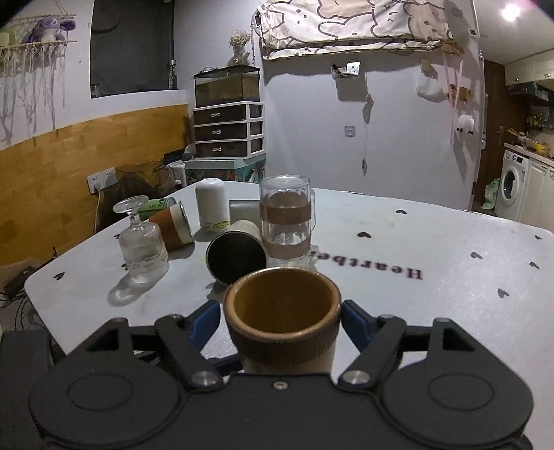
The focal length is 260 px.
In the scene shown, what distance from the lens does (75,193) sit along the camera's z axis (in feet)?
2.914

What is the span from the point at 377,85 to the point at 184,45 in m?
1.251

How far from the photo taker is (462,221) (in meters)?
0.515

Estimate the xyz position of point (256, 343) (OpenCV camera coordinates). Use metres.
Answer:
(-0.011, 0.044, 0.103)

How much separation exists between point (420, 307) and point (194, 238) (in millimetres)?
418

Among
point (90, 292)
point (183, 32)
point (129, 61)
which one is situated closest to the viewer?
point (90, 292)

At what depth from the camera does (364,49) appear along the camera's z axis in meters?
0.908

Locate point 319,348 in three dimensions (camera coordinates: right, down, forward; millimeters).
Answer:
(17, 50, 109)

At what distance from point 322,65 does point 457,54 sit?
680mm

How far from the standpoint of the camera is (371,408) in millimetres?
45

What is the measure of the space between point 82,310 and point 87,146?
1.018m

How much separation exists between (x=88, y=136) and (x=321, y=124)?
1169 millimetres

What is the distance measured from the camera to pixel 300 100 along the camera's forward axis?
119.1cm

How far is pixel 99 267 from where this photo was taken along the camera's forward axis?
0.401m

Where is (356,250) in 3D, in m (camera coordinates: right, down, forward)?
(0.126, 0.017, 0.432)

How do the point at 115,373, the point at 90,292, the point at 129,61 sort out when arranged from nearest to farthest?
the point at 115,373 → the point at 90,292 → the point at 129,61

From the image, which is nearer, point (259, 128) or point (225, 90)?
point (225, 90)

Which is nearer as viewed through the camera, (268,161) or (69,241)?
(69,241)

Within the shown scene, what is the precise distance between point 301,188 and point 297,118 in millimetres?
1067

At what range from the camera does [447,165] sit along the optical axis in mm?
1025

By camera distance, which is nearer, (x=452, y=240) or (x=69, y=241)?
(x=452, y=240)

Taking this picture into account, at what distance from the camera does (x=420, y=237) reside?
18.08 inches

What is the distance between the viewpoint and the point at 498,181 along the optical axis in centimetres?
224.6
